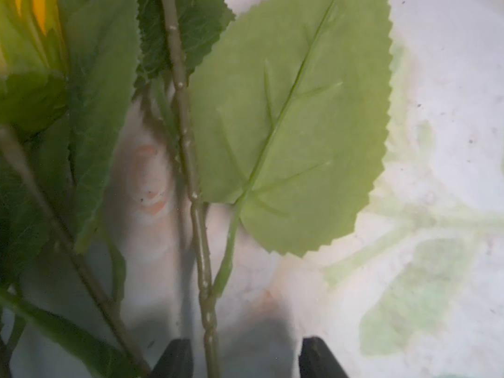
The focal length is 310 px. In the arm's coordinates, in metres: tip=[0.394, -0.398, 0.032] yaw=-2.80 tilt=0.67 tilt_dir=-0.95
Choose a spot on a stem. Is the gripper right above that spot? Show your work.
Stem: pixel (195, 180)
Spot straight below the gripper: (255, 325)
Offset right in the image ~ -0.015 m
Offset up in the image ~ 0.046 m
Image right, in the arm's axes = (cos(yaw), sin(yaw)) = (cos(-2.80), sin(-2.80)) = (-0.942, -0.335)
Image up, in the arm's axes = (-sin(yaw), cos(yaw)) = (0.335, -0.942)
Move = offset right * image right + offset up * image up = -0.015 * (-0.942, -0.335) + 0.046 * (0.335, -0.942) = (0.030, -0.038) m
Target = tip + move = (0.394, -0.398) + (0.030, -0.038) = (0.424, -0.436) m
Length of the move = sqrt(0.030**2 + (-0.038)**2) = 0.048 m
Lined up (within 0.02 m)? 0.048 >= 0.02, so no
